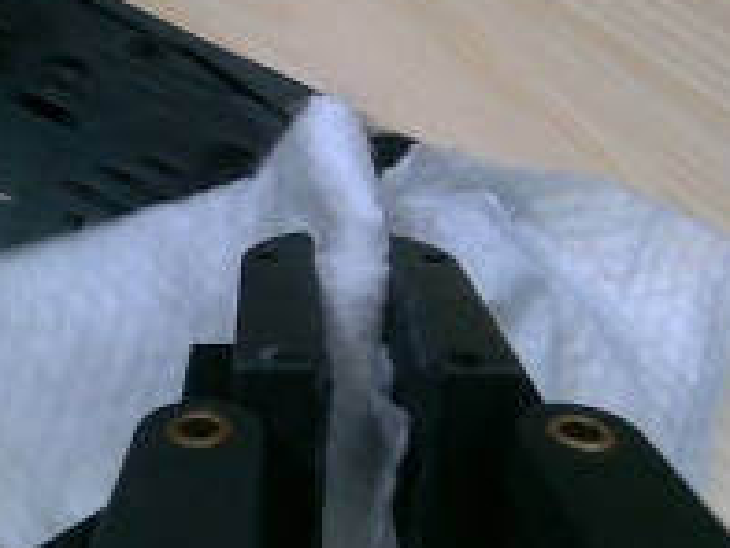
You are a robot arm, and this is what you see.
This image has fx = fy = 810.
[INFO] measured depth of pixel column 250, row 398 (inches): 2.8
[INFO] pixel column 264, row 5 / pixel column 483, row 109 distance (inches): 2.2
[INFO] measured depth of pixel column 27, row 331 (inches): 3.7
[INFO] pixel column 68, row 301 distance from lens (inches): 3.7
